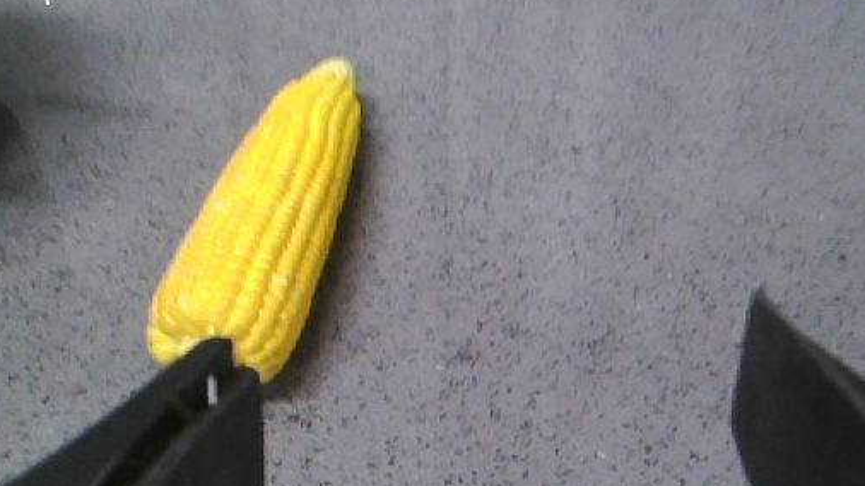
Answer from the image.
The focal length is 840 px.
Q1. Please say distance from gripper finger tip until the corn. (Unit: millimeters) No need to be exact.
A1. roughly 203 millimetres

